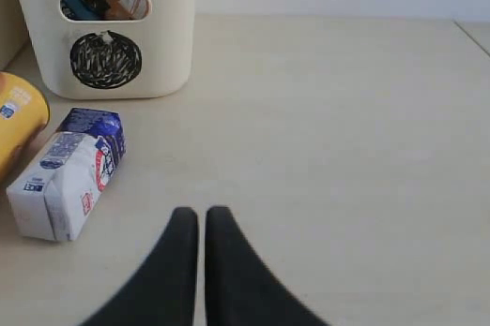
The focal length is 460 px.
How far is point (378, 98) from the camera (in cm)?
49.8
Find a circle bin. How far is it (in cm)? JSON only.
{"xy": [155, 43], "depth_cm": 44.2}
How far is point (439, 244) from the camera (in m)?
0.339
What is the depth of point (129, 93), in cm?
47.5
